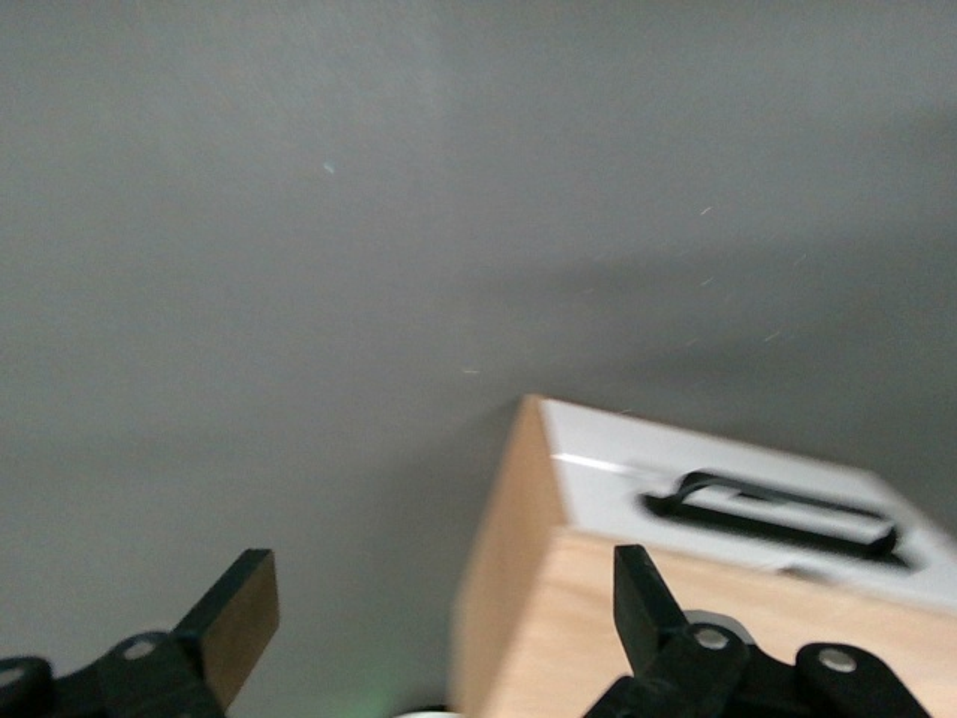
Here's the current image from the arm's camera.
### How much further along its pointing direction must the tool tip go to reach the level of the box near 516,600 (inches)?
8.1

### As seen by the hand camera, should the hand move up or down to line up on the box near 516,600?
down

### Relative to the hand, does the box near 516,600 fall on the left or right?
right

